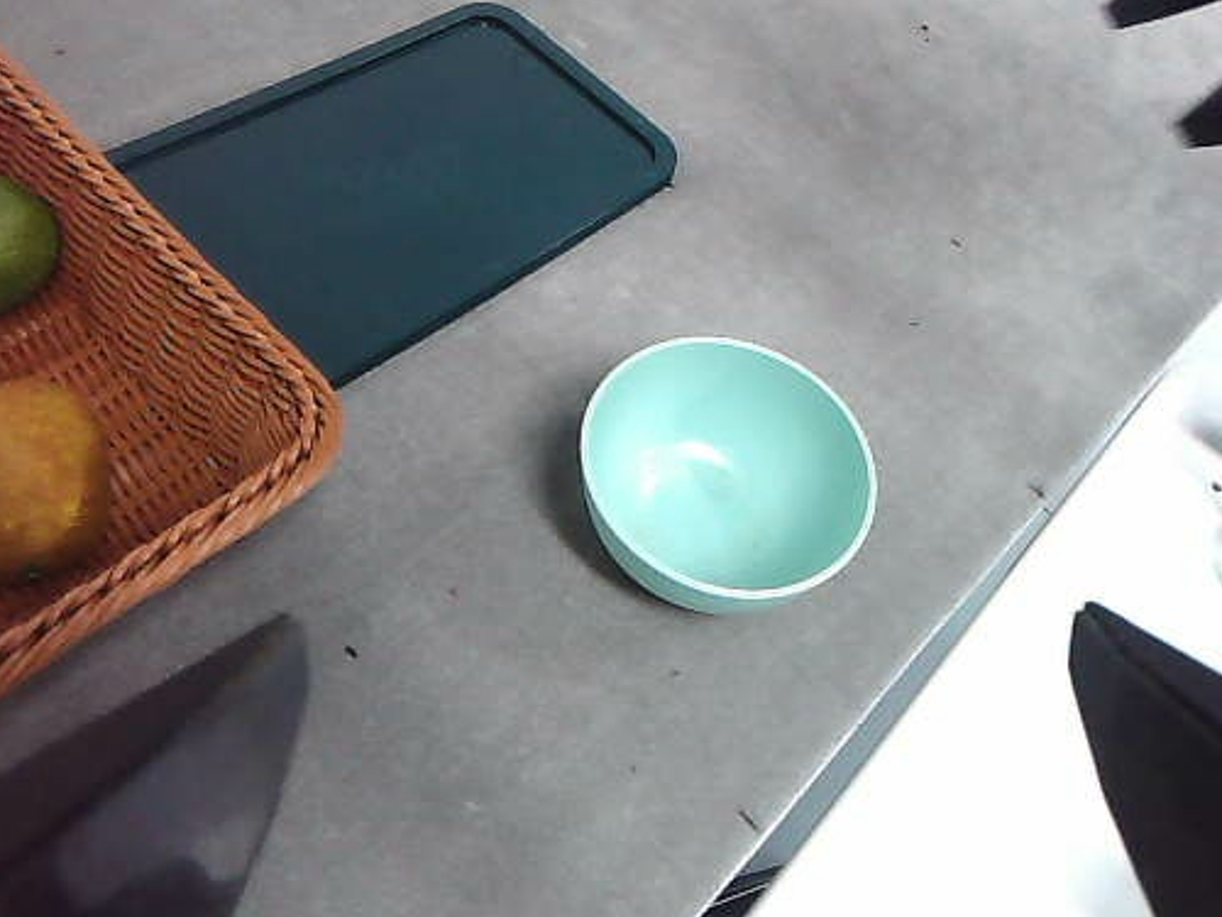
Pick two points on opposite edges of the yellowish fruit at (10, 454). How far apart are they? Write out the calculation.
Real span ~ 6.8 cm
Opposite edges: (10, 382), (10, 583)
Apparent span = 583 - 382 = 201 px
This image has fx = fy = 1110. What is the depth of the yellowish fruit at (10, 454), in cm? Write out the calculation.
Depth = focal length * real span / apparent span = 1110 * 6.8 / 201 = 37.6 cm
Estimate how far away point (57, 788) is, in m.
0.085
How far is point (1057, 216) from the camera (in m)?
0.665
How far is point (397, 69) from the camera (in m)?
0.597
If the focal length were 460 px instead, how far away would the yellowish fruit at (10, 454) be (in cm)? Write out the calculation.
Depth = focal length * real span / apparent span = 460 * 6.8 / 201 = 15.6 cm
